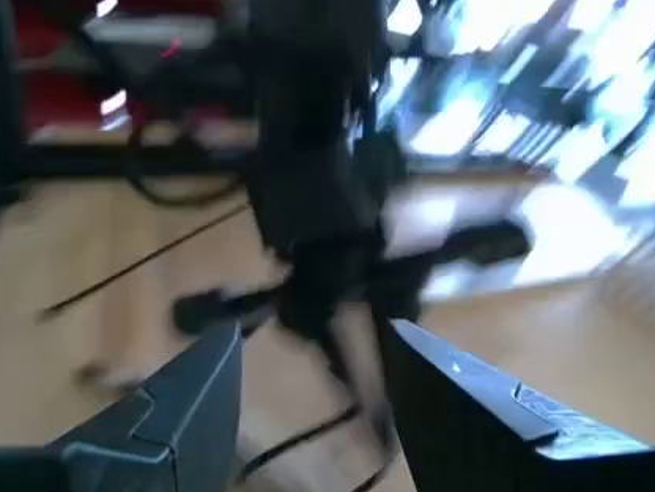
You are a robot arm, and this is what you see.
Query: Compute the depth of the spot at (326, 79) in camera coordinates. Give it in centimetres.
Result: 23.1
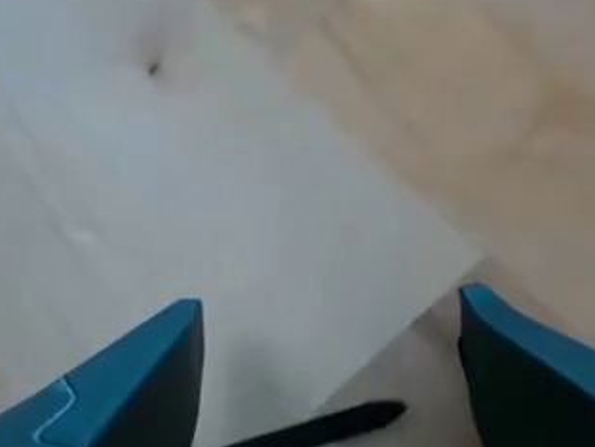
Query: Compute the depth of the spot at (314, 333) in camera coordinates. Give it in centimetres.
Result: 10.2
